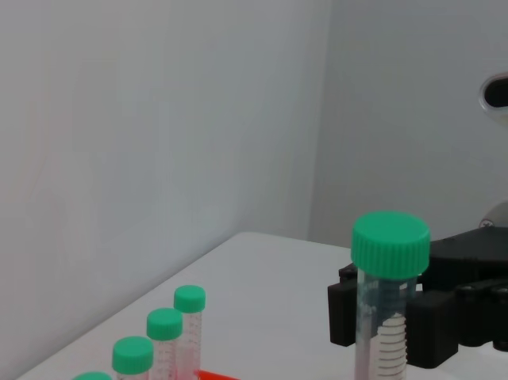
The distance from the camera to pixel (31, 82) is 16 in.
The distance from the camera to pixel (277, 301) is 23 in.
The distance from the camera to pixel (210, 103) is 26 in.
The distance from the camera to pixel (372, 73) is 45 in.
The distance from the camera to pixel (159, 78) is 22 in.
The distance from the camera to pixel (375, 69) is 44 in.
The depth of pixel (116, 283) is 21 in.
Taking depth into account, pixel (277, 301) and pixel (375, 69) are 29 in apart.
